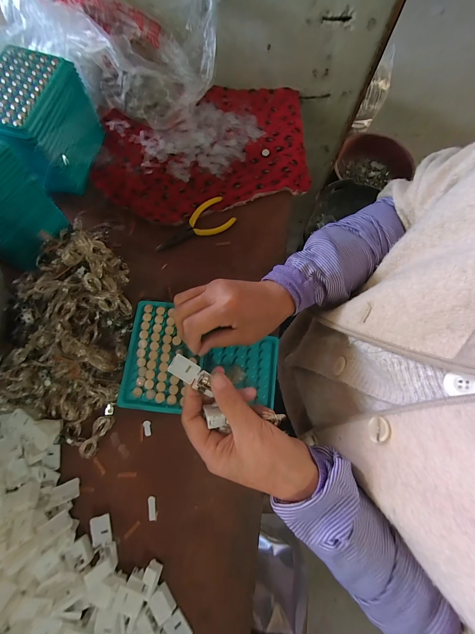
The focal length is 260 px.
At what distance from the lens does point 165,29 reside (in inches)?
15.10

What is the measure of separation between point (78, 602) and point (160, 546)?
8.3 cm

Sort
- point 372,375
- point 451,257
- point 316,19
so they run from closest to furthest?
point 451,257 < point 372,375 < point 316,19

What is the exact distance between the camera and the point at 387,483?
206 millimetres

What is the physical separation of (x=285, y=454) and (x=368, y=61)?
0.581 meters

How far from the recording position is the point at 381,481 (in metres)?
0.210

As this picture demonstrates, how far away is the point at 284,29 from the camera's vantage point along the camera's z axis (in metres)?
0.380

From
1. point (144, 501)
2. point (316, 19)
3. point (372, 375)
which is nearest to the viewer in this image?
point (372, 375)

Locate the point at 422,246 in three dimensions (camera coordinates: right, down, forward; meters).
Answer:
(0.179, -0.068, 0.246)

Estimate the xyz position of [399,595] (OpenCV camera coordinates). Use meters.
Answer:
(0.133, 0.228, 0.209)

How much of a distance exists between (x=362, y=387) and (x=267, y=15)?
52.6cm

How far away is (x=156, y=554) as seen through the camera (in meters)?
0.280

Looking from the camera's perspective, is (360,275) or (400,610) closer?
(400,610)

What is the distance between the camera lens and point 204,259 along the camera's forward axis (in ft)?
1.219

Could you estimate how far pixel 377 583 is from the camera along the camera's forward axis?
21.1cm

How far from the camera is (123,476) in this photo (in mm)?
300

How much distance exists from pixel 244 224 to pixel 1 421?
15.87 inches

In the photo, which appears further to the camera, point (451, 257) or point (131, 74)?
point (131, 74)

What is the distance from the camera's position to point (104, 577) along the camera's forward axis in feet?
0.838

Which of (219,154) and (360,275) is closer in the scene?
(360,275)

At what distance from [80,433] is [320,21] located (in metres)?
0.651

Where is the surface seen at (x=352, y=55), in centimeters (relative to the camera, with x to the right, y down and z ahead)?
(18.2, -41.1, 40.2)

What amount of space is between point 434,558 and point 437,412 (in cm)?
9.6
